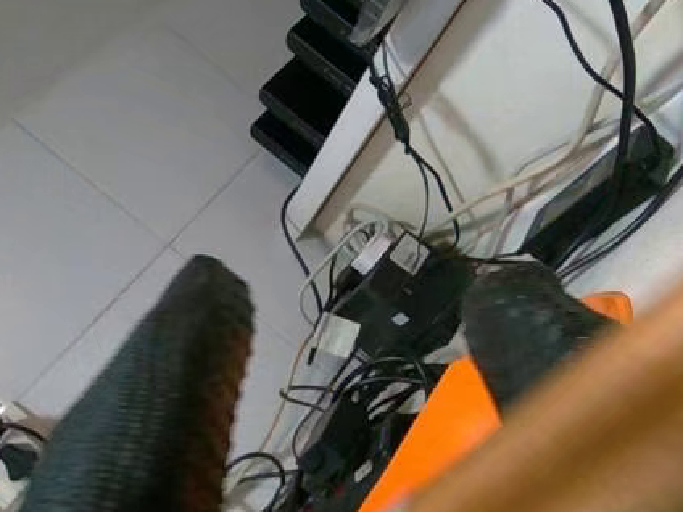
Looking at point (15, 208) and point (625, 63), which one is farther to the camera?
point (15, 208)

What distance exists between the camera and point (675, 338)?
6.3cm

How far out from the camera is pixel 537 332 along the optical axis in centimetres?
8.7

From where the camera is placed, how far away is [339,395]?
618 mm

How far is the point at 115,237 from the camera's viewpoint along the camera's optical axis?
859 mm

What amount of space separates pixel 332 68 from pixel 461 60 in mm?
194

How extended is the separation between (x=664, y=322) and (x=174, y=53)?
3.318 feet

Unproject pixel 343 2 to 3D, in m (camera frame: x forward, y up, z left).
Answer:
(0.649, 0.258, -0.002)

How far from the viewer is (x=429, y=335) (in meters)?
0.688

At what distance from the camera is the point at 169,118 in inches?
36.98

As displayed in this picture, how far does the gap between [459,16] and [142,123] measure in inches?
21.59

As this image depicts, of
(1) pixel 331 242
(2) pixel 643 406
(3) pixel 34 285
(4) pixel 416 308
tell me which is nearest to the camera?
(2) pixel 643 406

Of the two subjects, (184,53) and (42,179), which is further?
(184,53)

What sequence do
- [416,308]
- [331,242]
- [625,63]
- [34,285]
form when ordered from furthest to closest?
[331,242], [34,285], [416,308], [625,63]

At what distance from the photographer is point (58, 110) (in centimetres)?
89.3

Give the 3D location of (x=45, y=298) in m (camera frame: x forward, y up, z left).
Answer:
(0.808, -0.054, 0.376)

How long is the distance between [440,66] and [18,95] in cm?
61.9

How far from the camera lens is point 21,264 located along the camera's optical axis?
2.668ft

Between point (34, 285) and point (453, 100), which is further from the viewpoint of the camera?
point (34, 285)

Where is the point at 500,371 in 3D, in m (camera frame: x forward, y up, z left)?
(0.090, -0.016, -0.022)

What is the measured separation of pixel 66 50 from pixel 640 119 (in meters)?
0.791

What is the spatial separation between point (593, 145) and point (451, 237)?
229 mm

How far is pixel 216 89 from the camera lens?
3.214 ft
